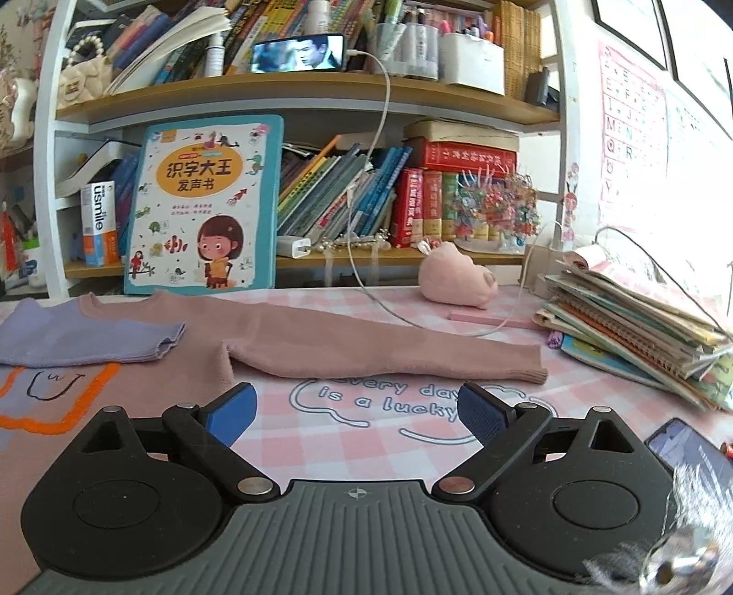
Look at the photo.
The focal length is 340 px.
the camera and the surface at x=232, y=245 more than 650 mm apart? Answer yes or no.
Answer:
no
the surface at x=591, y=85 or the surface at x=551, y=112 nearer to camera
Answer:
the surface at x=551, y=112
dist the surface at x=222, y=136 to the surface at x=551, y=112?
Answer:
around 573 mm
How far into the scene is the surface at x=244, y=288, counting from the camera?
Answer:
around 462 mm
